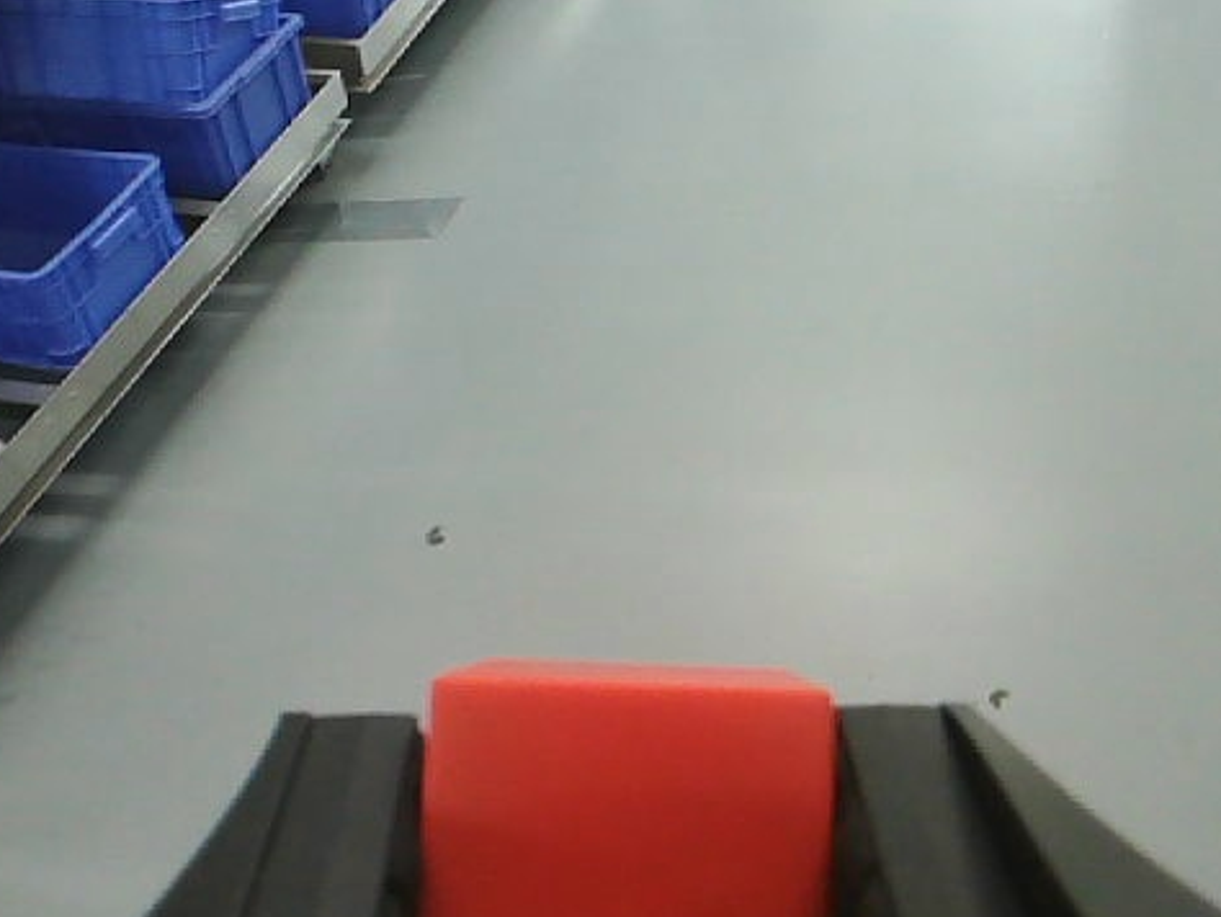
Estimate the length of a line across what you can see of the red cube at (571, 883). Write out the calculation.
Actual span ≈ 3.5 cm
Endpoints: (423, 878), (832, 892)
Span in pixels = √((832 - 423)² + (892 - 878)²) = 409 px
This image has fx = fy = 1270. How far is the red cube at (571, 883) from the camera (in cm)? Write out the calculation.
Depth = focal length · actual span / span in pixels = 1270 · 3.5 / 409 = 10.9 cm
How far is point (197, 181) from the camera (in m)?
2.055
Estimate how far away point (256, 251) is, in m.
2.412
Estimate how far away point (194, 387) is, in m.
2.104
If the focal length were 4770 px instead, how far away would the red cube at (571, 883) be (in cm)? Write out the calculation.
Depth = focal length · actual span / span in pixels = 4770 · 3.5 / 409 = 40.8 cm
